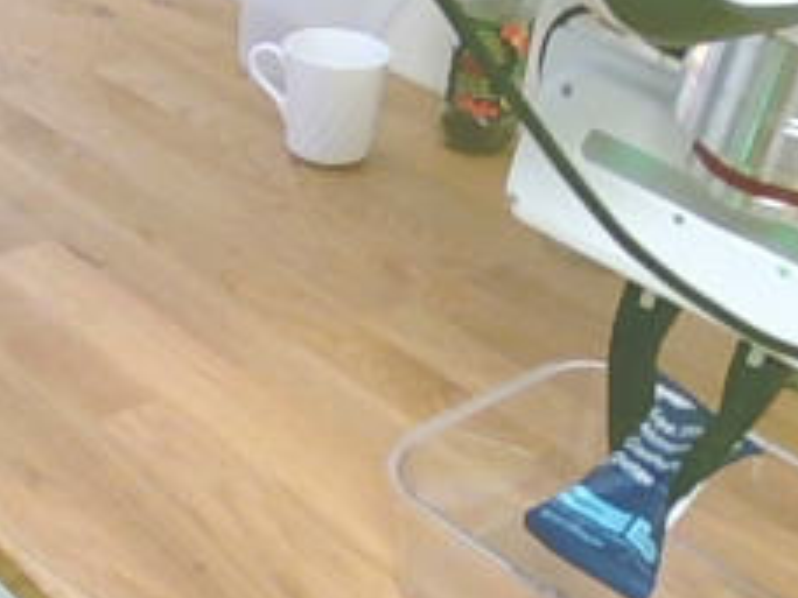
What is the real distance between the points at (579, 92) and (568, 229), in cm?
5.7
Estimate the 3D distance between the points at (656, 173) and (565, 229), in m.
0.05
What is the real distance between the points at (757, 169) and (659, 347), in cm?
11.1
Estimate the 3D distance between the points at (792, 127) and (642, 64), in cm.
8.6
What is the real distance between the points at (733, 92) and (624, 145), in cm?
7.1
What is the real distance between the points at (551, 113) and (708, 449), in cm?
15.4
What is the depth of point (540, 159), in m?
0.55
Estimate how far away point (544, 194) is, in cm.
55.9
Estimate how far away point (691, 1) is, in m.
0.38
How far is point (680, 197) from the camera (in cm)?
52.2
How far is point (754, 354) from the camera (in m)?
0.54
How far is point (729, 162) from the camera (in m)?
0.49
